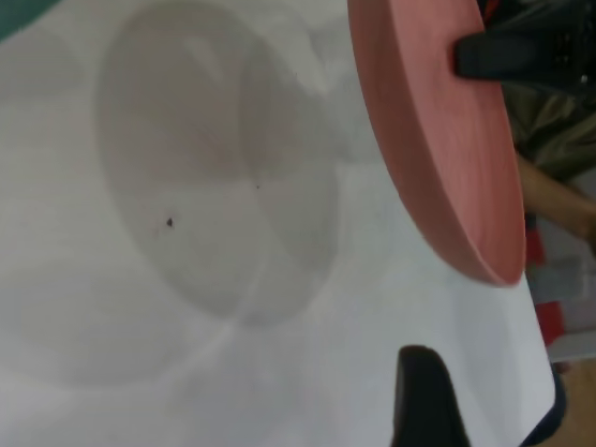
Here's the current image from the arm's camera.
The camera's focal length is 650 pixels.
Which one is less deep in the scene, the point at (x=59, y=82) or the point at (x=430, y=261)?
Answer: In this photo, of the point at (x=59, y=82) and the point at (x=430, y=261), the one closer to the camera is the point at (x=59, y=82).
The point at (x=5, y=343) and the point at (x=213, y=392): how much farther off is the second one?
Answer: From the camera, the point at (x=213, y=392) is more distant than the point at (x=5, y=343) by 74 millimeters.
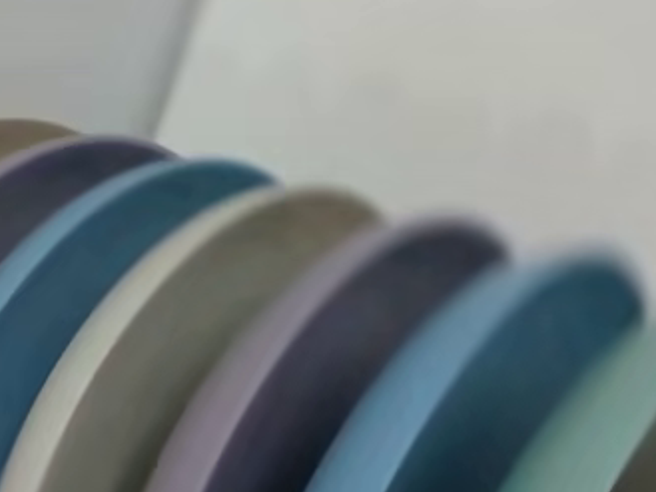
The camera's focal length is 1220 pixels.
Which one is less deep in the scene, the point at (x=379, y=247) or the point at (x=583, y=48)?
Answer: In this photo, of the point at (x=379, y=247) and the point at (x=583, y=48), the one closer to the camera is the point at (x=379, y=247).
